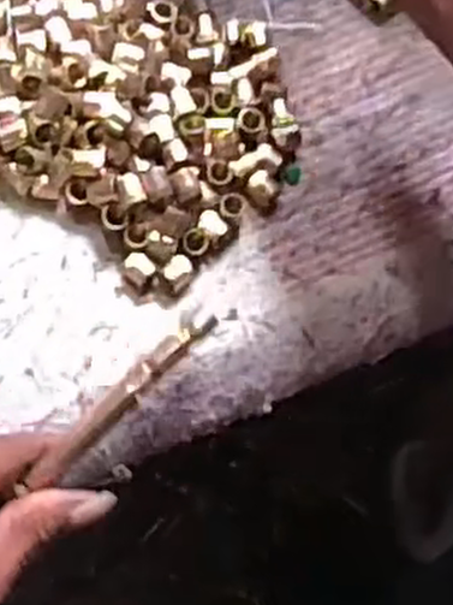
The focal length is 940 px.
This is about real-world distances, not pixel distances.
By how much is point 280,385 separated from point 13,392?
0.117 meters

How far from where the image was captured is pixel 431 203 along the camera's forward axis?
0.446 metres

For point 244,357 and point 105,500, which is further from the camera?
point 244,357

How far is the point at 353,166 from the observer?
455 mm

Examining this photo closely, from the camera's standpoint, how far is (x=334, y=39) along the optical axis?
1.565ft

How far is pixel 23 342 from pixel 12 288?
2.6cm

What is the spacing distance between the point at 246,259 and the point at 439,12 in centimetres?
13.1

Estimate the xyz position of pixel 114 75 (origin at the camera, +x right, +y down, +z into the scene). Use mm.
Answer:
(-50, -100, 427)

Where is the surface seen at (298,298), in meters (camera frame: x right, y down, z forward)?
(0.031, -0.001, 0.423)

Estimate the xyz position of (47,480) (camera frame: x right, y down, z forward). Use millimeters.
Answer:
(-70, 70, 360)

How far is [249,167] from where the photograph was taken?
436mm

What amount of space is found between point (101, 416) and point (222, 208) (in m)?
0.114

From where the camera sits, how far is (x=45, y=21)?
16.98 inches

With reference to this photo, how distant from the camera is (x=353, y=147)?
458 millimetres

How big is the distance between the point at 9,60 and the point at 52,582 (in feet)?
1.458

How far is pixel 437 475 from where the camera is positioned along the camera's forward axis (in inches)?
32.72

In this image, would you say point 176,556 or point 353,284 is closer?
point 353,284

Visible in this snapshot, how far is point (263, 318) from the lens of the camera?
1.367 feet

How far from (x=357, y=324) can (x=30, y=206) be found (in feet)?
0.508

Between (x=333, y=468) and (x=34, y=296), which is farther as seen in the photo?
(x=333, y=468)

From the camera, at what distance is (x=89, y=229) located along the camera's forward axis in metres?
0.422

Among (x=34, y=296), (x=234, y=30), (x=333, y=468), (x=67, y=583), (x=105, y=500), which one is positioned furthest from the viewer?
(x=333, y=468)

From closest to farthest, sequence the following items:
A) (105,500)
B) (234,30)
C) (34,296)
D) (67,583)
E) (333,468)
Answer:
1. (105,500)
2. (34,296)
3. (234,30)
4. (67,583)
5. (333,468)
